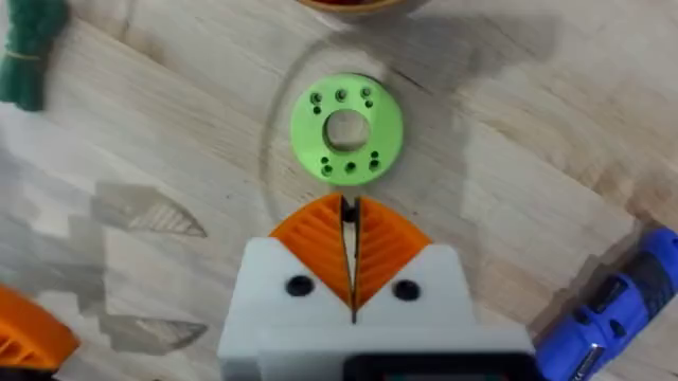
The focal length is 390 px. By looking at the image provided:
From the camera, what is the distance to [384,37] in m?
0.30

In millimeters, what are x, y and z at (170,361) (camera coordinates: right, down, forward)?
(-179, 182, 398)

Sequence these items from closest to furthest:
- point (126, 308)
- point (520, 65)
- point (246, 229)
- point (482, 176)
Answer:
point (520, 65)
point (482, 176)
point (246, 229)
point (126, 308)

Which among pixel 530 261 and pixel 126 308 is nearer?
pixel 530 261

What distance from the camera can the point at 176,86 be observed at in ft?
1.03

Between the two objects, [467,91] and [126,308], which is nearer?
[467,91]

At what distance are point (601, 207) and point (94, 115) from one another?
1.427 ft

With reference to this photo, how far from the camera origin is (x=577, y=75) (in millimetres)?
299

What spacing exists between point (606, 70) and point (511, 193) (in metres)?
0.12

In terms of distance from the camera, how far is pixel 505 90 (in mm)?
305

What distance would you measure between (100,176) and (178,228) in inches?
3.17

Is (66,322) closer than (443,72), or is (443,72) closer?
(443,72)

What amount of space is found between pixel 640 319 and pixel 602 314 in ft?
0.09

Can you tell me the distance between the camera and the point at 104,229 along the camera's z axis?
0.36m

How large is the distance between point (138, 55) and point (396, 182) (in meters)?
0.23

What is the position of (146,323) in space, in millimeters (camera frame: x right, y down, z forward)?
(-196, 139, 386)

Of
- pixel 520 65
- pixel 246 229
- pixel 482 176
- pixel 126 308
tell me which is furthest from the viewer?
pixel 126 308

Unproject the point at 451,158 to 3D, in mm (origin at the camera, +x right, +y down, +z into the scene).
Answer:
(90, -22, 323)

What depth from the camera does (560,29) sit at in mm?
290

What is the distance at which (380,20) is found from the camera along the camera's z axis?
29.3cm

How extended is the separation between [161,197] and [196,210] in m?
0.03

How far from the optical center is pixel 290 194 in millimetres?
338

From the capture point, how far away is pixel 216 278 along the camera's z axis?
367 mm
